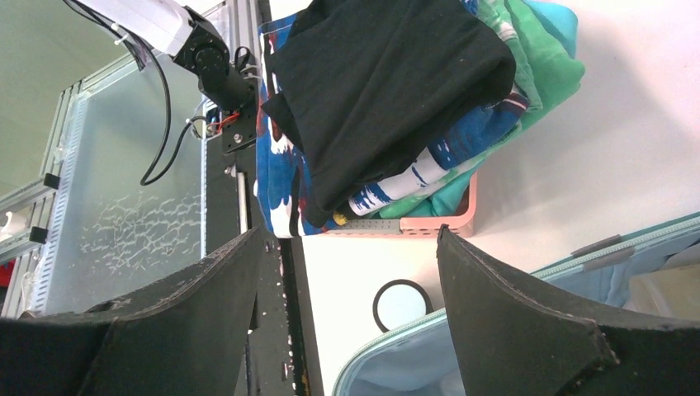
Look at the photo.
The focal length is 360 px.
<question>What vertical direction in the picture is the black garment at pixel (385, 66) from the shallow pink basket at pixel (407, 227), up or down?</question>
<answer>up</answer>
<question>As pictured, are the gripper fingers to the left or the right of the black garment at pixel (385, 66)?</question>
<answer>left</answer>
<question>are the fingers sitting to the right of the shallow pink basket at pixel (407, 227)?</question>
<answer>Nope</answer>
